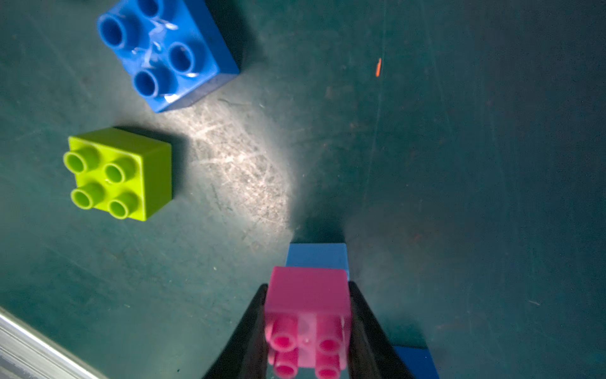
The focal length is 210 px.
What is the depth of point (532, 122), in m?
0.089
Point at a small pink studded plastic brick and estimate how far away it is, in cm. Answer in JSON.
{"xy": [308, 305], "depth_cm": 7.5}
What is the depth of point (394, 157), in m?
0.099
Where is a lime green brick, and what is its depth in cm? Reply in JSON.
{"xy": [118, 162], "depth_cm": 8.7}
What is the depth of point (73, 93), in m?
0.102
